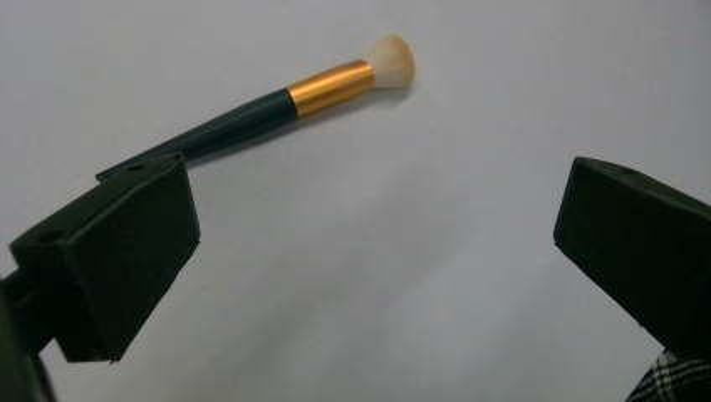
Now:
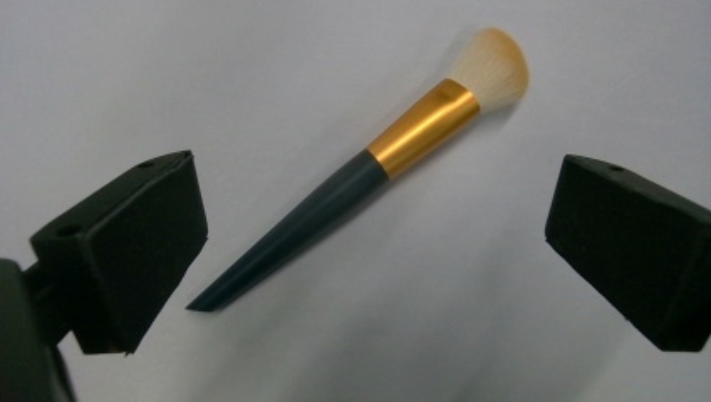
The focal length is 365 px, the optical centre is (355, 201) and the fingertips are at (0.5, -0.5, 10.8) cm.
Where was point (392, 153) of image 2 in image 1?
[303, 92]
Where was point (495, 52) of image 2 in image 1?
[393, 48]
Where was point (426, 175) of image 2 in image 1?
[332, 125]
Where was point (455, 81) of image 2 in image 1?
[362, 61]
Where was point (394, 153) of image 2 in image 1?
[305, 92]
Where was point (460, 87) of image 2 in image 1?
[363, 63]
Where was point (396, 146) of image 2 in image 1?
[307, 88]
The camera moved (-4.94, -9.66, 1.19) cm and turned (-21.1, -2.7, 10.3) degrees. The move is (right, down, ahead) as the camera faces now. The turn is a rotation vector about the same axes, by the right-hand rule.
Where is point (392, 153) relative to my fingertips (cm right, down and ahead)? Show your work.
Match in image 1: (303, 92)
Lens distortion: small
With the camera's turn undone = (303, 92) rotated by (21.1, 2.7, -10.3) degrees = (276, -66)
Disparity in y = -66 − 153 = -219 px
Pixels from centre = -66 − 201 = -267 px
Depth = (focal length × move down − pixels from centre × move ahead) ÷ disparity = (365 × (-9.66) − (-267) × 1.19) ÷ (-219) = (-3525.9 − (-317.73)) ÷ (-219) = -3208.17 ÷ (-219) = 14.6 cm
Right of the camera = (x − centre x) × depth ÷ focal length = (392 − 355) × 14.6 ÷ 365 = 1.5 cm
Down from the camera = (y − centre y) × depth ÷ focal length = (153 − 201) × 14.6 ÷ 365 = -1.9 cm
Offset = (right, down, depth) − fingertips = (1.5, -1.9, 14.6) − (0.5, -0.5, 10.8) = (1.0, -1.4, 3.8) cm
Would the fingertips close on that exact spot? no
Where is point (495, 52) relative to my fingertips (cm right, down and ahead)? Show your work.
Match in image 1: (393, 48)
Lens distortion: small
With the camera's turn undone = (393, 48) rotated by (21.1, 2.7, -10.3) degrees = (373, -158)
Disparity in y = -158 − 52 = -210 px
Pixels from centre = -158 − 201 = -359 px
Depth = (focal length × move down − pixels from centre × move ahead) ÷ disparity = (365 × (-9.66) − (-359) × 1.19) ÷ (-210) = (-3525.9 − (-427.21)) ÷ (-210) = -3098.69 ÷ (-210) = 14.8 cm
Right of the camera = (x − centre x) × depth ÷ focal length = (495 − 355) × 14.8 ÷ 365 = 5.7 cm
Down from the camera = (y − centre y) × depth ÷ focal length = (52 − 201) × 14.8 ÷ 365 = -6.0 cm
Offset = (right, down, depth) − fingertips = (5.7, -6.0, 14.8) − (0.5, -0.5, 10.8) = (5.2, -5.5, 4.0) cm
Would the fingertips close on that exact spot? no
